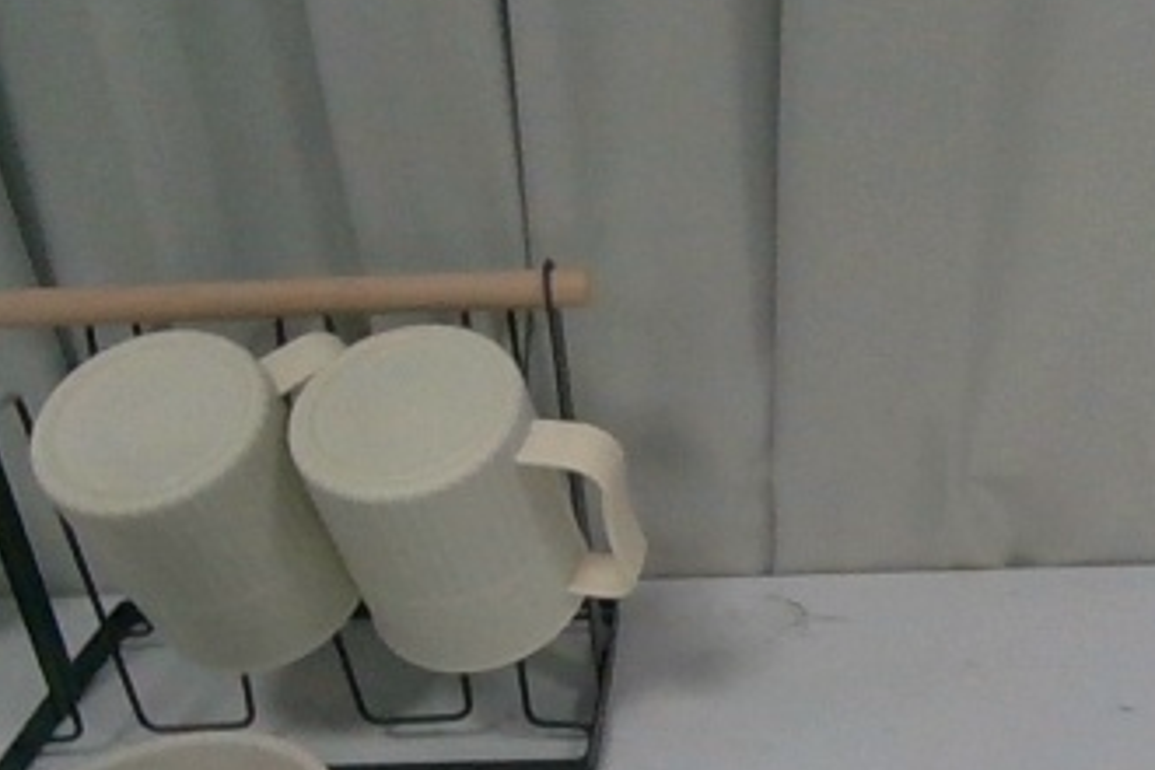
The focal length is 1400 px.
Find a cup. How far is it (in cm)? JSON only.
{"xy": [425, 456], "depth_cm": 42.0}
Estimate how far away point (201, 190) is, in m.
0.52
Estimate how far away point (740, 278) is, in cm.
54.9
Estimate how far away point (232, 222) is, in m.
0.53
